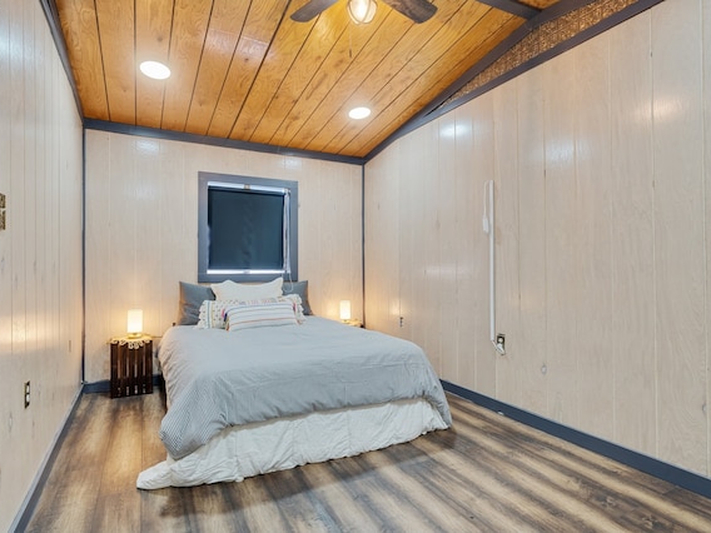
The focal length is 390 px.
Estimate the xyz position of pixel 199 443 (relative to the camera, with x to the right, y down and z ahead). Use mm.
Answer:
(-759, 861, 1863)

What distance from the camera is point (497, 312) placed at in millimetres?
2959

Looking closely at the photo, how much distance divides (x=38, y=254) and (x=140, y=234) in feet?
6.23

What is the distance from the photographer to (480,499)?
73.4 inches

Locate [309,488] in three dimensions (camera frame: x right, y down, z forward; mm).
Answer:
(-231, 1112, 1940)

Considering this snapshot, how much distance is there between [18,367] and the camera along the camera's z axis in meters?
1.48

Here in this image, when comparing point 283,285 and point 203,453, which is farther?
point 283,285

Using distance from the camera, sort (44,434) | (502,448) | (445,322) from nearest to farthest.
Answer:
(44,434)
(502,448)
(445,322)

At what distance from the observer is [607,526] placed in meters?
1.68

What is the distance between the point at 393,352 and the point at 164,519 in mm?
1469

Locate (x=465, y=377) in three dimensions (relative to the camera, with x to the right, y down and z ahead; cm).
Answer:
(91, 92, 327)

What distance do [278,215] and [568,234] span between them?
2880 mm

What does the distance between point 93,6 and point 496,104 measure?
2690 millimetres

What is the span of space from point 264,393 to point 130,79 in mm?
2528

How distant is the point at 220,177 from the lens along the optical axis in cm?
397

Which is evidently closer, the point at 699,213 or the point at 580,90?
the point at 699,213

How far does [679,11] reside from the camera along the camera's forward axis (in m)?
1.98

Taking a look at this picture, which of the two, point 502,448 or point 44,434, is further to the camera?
point 502,448

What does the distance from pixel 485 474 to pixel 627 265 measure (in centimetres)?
138

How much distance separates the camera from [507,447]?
2.42 metres

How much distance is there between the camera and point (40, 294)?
1.85 meters

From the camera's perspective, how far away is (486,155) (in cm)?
307

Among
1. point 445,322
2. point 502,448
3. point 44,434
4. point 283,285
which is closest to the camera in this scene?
point 44,434
